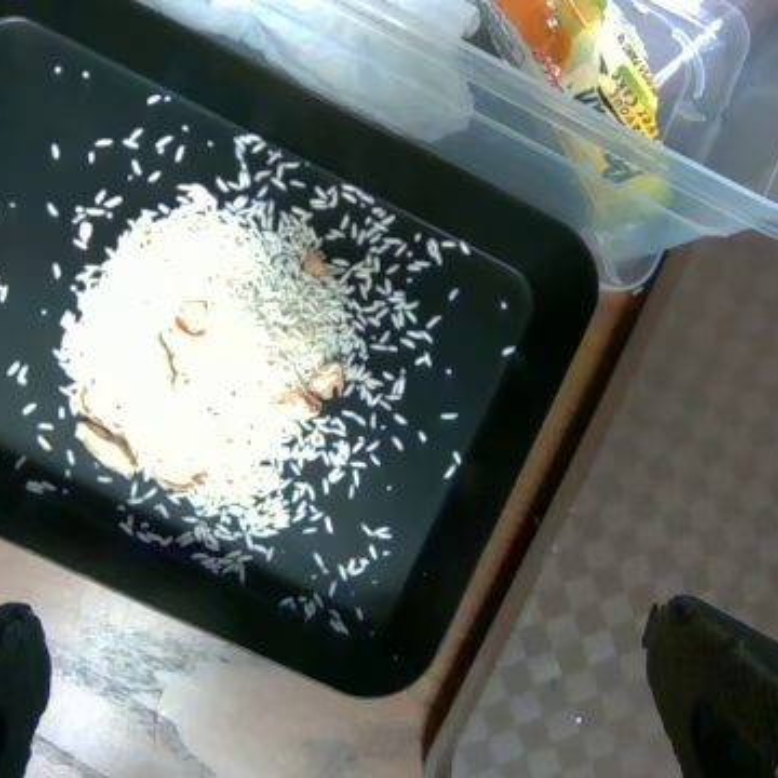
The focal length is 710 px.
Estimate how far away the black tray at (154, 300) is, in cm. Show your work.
Actual size: about 19.5 cm
Opposite edges: (39, 549), (262, 69)
Apparent size = sqrt((262 - 39)^2 + (549 - 69)^2) = 529 px
Distance from the camera = focal length * actual size / apparent size = 710 * 19.5 / 529 = 26.2 cm
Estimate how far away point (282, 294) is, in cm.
28.5
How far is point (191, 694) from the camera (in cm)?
28.0
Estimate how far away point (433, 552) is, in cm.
28.3
